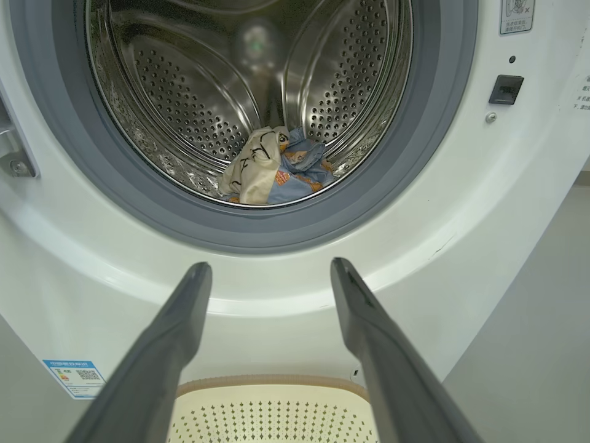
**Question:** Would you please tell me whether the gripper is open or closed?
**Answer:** The gripper is open, with a clear gap between its two fingers.

**Question:** Where along the depth axis is the spot at pixel column 290, row 50, counting from the camera? Reply in plain English.
**Answer:** Depth: 467 millimeters.

**Question:** how far away is the spot at pixel column 129, row 311 from the point at column 275, row 175
Reply in plain English.
**Answer:** Roughly 219 millimeters.

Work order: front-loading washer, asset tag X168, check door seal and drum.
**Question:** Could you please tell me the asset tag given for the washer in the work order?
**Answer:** The asset tag given for the washer is X168.

**Question:** is the point at column 275, row 175 nearer to camera compared to the spot at pixel column 31, row 381
**Answer:** Yep

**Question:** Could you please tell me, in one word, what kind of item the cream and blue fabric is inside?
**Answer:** Washer

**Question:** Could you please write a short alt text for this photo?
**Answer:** A robot gripper faces an open front-loading washing machine with a small bundle of fabric in its drum.

